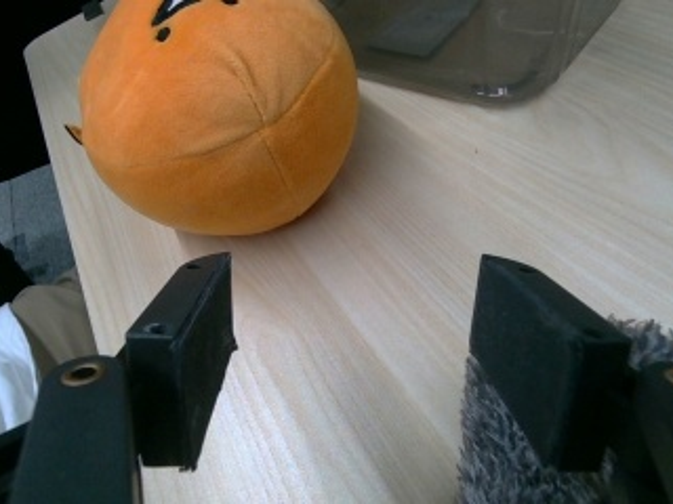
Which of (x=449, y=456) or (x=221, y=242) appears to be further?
(x=221, y=242)

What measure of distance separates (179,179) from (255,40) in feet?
0.187

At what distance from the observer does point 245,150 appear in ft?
0.545

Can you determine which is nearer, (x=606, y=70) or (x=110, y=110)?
(x=110, y=110)

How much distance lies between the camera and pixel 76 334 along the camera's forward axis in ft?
1.105

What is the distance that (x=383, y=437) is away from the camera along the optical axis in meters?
0.159

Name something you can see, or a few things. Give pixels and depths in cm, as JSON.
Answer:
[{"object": "orange round plush toy", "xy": [213, 110], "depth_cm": 15.8}, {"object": "grey fuzzy cloth", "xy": [497, 450], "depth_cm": 11.0}]

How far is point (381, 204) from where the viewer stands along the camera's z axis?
0.222 metres

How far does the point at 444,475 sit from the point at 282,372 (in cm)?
7.0

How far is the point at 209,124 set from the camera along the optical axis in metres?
0.160

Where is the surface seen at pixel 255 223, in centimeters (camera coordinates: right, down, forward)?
(-3.5, -1.2, 19.7)

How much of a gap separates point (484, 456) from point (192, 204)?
0.133m

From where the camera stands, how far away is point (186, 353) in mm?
70

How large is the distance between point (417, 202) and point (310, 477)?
0.127 metres

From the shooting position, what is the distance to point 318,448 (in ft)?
0.531

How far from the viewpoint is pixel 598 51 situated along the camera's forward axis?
0.248 meters

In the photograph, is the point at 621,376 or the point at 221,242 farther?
the point at 221,242

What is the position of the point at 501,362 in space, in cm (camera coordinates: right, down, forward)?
(3.2, 2.2, 9.2)
